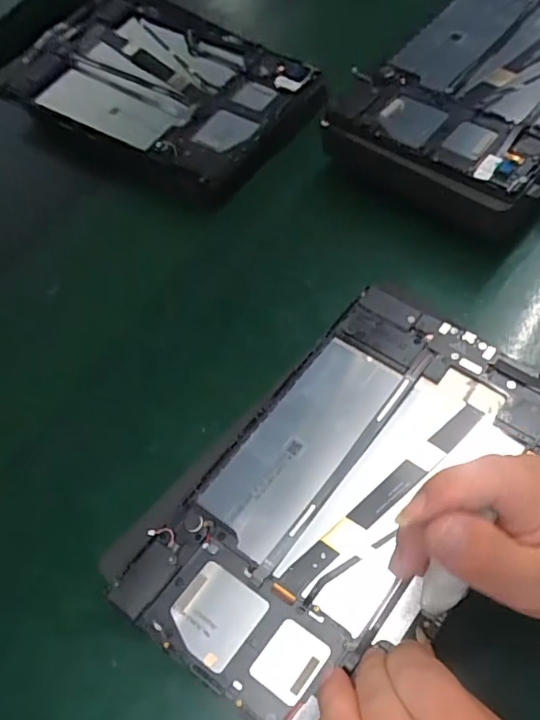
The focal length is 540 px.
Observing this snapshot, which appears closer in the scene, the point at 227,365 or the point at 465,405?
the point at 465,405

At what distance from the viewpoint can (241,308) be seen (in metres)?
0.393

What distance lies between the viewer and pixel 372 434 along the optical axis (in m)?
0.294

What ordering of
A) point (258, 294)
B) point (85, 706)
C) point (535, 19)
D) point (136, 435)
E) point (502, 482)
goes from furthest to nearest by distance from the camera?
point (535, 19)
point (258, 294)
point (136, 435)
point (85, 706)
point (502, 482)

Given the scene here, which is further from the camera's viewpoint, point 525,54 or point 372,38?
point 372,38

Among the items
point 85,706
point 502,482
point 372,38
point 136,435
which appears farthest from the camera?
point 372,38

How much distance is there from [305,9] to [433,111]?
43.0cm

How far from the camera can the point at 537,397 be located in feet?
0.947

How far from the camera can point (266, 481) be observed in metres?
0.291

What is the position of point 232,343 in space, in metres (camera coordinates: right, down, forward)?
(-0.022, -0.005, 0.378)

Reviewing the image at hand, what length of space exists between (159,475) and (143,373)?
0.262 ft

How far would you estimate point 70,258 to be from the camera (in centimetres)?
44.6

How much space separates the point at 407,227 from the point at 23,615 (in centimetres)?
34.9

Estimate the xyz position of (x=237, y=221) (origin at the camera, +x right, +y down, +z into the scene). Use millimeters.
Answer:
(-19, -92, 435)

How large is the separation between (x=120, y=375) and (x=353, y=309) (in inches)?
6.44

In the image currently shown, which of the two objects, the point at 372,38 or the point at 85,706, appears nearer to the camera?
the point at 85,706

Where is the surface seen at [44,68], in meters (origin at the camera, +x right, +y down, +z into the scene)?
(-0.179, -0.228, 0.553)

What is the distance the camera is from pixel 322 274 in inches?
15.88

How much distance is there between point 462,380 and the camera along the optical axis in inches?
11.95

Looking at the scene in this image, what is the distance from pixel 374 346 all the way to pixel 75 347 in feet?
0.692

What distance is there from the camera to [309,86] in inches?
19.17

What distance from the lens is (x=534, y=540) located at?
0.178 meters

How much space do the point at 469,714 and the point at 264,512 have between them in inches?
5.71
